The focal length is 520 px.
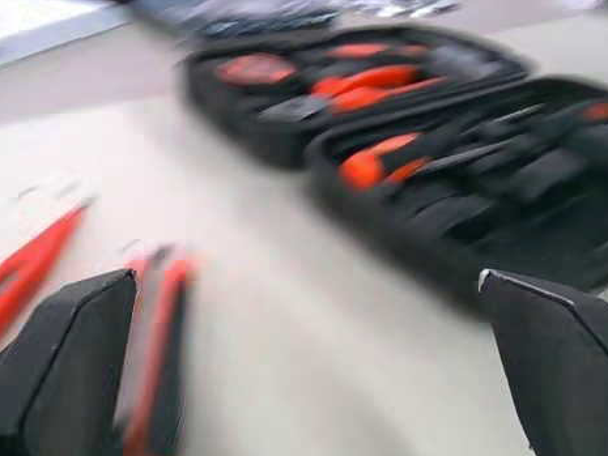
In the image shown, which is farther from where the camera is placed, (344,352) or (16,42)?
(16,42)

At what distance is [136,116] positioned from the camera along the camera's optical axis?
1.116 ft

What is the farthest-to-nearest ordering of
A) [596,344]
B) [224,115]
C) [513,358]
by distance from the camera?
[224,115] → [513,358] → [596,344]

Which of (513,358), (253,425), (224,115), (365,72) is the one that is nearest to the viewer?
(513,358)

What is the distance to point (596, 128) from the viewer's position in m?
0.315

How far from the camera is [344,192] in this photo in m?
0.231

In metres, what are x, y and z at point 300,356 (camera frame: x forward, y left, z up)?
(0.179, 0.002, -0.045)

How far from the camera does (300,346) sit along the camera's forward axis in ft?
0.598

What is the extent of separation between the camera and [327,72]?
0.363 meters

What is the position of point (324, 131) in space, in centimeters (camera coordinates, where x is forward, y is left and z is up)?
(28.1, -1.1, 5.1)

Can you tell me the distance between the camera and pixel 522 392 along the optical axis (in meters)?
0.089

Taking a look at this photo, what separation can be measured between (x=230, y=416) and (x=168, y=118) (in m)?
0.237

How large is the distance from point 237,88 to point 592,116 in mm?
216

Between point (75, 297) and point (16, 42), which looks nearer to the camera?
point (75, 297)

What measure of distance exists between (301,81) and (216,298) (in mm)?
193

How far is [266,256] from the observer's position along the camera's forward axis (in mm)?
223

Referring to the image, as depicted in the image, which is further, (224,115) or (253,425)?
(224,115)

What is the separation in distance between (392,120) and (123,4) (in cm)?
40.4

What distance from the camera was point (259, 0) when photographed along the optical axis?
0.530 m

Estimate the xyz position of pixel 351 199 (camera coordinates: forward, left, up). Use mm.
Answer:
(228, -20, 12)

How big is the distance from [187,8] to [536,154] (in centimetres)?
35.9

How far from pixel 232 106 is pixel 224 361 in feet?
0.546

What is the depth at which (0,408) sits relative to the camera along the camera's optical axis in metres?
0.057
